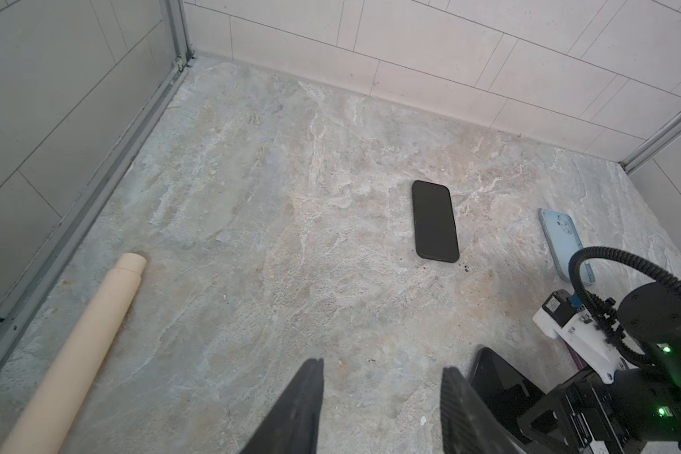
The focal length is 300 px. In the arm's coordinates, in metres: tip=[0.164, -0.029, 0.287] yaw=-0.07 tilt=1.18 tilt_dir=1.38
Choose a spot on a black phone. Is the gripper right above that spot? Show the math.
Black phone: at (435, 232)
Going straight down, the gripper lands at: (293, 444)
Gap right in the picture ≈ 0.185 m
Gap up in the picture ≈ 0.267 m
Picture right, in the arm's axes = (cos(yaw), sin(yaw)) = (cos(-0.07), sin(-0.07)) = (0.998, -0.070)
Picture up, in the arm's axes = (-sin(yaw), cos(yaw)) = (0.070, 0.998)
Move = gap right × picture right + gap up × picture up = 0.185 × (0.998, -0.070) + 0.267 × (0.070, 0.998) = (0.203, 0.254) m
New position = tip + move = (0.164, -0.029) + (0.203, 0.254) = (0.367, 0.225) m
Length of the move = √(0.203² + 0.254²) = 0.325 m
Lined up (within 0.02 m)? 0.325 ≥ 0.02, so no
